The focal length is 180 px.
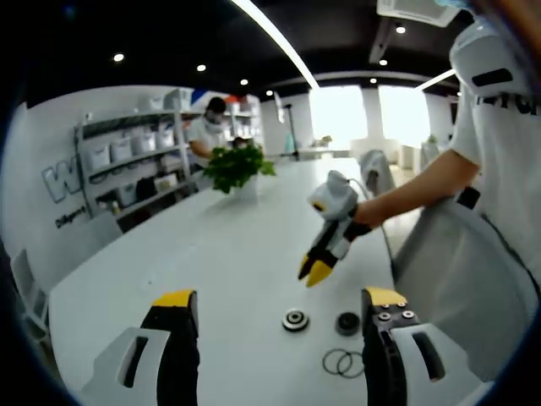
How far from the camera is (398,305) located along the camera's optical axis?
0.232 ft

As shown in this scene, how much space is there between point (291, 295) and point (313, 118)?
5.298 m

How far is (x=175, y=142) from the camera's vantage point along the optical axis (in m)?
2.307

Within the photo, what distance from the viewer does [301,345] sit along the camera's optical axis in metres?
0.218

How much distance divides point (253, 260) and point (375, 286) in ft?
0.993

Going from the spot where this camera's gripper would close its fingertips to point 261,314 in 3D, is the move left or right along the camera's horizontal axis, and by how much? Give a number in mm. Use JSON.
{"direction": "left", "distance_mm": 30}

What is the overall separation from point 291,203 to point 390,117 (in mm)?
5108

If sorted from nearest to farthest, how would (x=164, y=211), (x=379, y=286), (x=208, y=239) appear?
(x=379, y=286) < (x=208, y=239) < (x=164, y=211)

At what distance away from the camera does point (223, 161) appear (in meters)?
0.830

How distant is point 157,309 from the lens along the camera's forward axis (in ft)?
0.234

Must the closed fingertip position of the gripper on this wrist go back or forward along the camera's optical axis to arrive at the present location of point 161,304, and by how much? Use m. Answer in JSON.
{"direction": "back", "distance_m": 0.037}

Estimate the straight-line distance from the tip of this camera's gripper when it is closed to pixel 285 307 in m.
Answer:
0.224

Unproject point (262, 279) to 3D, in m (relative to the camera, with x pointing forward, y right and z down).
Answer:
(0.380, -0.030, 0.160)

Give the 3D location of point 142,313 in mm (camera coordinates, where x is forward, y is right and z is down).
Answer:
(278, -310, 246)

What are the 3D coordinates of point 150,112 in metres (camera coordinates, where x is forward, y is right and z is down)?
(1.596, -1.558, -1.173)

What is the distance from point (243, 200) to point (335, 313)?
0.760 metres

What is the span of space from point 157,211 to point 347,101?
5255 mm

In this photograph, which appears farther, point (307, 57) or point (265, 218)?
point (307, 57)

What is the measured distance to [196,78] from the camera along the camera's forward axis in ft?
8.824

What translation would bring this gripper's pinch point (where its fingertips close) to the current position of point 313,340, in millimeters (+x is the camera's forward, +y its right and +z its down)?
(108, 55, 150)

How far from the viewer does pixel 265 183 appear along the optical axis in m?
1.243

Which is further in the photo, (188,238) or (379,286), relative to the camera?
(188,238)

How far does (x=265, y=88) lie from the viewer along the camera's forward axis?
428.4 centimetres

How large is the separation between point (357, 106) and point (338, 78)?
1.032m

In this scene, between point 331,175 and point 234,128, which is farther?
point 234,128

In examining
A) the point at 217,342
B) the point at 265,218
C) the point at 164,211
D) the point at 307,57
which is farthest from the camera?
the point at 307,57

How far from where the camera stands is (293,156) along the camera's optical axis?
7.232ft
